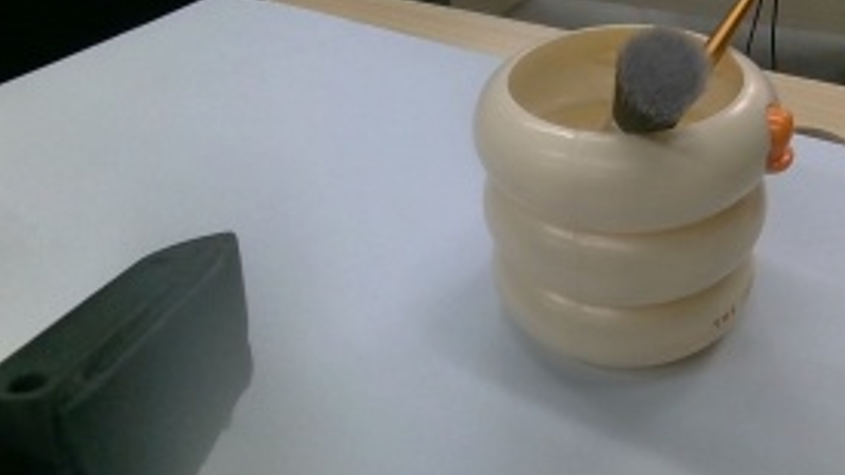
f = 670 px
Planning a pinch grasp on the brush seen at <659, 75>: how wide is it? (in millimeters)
roughly 22 millimeters
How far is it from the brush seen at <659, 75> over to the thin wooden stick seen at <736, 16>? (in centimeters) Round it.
roughly 7 centimeters
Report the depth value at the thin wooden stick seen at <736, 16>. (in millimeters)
roughly 226 millimeters
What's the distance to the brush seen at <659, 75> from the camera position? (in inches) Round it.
roughly 7 inches
